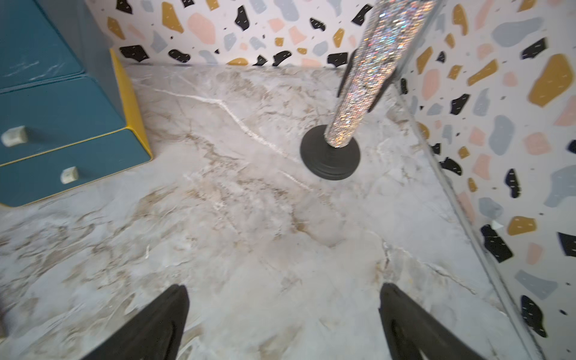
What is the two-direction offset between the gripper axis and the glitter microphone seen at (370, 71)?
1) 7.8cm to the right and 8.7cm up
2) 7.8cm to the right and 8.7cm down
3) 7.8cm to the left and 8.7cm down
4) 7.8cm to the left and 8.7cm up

1

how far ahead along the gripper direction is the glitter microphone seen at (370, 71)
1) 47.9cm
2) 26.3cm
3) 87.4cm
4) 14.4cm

4

